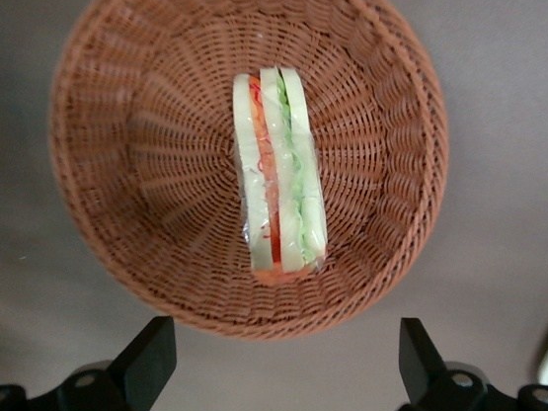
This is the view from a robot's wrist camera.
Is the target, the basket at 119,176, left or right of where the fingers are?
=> left
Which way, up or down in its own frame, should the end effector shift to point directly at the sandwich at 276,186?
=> up
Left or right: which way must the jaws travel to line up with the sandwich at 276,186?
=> left
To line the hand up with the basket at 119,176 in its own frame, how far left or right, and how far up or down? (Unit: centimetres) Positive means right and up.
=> -15.4, 4.6
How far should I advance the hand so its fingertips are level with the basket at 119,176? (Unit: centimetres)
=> 16.8
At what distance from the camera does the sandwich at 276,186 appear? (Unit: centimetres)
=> 24.8
